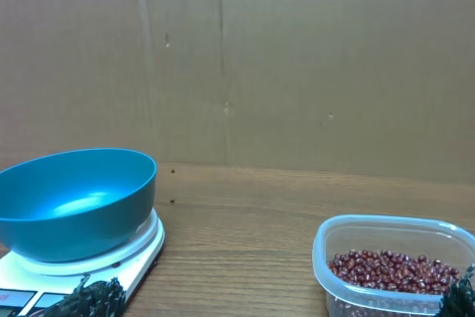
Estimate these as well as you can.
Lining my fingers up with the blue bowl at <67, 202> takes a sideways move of twenty-seven centimetres to the left.
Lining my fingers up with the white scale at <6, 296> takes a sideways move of twenty-six centimetres to the left.
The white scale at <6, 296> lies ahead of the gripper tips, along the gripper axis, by fifteen centimetres.
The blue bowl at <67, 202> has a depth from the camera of forty centimetres.
